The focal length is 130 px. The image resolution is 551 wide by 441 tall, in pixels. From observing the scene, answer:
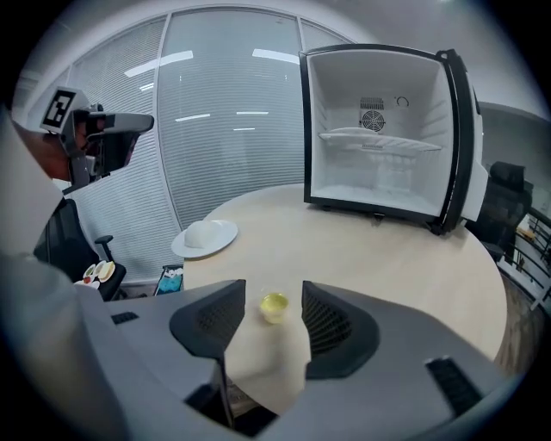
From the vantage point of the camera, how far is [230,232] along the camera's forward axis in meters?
0.289

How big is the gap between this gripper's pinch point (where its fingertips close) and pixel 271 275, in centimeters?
8.9

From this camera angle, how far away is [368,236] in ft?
0.838

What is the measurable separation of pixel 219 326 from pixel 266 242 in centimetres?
20.7

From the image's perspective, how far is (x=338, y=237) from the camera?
266mm

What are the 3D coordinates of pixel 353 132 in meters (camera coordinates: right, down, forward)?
(0.207, -0.230, 0.277)

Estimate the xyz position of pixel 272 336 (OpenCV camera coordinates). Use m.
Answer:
(-0.003, 0.122, 0.108)

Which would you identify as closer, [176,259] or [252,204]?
[252,204]

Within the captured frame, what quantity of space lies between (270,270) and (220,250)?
0.117m

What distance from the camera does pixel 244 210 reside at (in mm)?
447

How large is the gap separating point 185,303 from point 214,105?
42.14 inches

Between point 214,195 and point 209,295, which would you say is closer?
point 209,295

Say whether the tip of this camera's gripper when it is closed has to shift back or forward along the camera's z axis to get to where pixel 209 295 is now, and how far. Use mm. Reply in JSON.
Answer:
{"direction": "back", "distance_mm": 45}

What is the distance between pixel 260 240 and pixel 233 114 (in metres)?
0.918

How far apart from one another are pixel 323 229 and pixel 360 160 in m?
0.351

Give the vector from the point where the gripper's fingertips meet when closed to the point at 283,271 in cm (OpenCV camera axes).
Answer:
(2.0, 2.9, 8.7)

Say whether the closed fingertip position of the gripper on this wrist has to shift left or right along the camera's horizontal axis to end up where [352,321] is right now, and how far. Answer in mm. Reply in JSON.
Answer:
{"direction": "right", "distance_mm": 42}

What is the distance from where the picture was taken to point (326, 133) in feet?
1.044

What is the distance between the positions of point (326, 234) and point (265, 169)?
0.802 metres

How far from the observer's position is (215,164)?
0.820m

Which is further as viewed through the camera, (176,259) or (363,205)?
(176,259)

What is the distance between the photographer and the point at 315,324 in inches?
2.81

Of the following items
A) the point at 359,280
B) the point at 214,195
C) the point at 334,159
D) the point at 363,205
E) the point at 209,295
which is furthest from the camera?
the point at 214,195

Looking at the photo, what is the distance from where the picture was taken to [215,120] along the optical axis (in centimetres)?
70.5

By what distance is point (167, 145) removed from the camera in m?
0.661

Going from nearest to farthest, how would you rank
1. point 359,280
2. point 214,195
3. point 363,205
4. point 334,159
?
point 359,280, point 363,205, point 334,159, point 214,195

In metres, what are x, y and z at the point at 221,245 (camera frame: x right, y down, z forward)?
(-0.109, 0.053, 0.250)
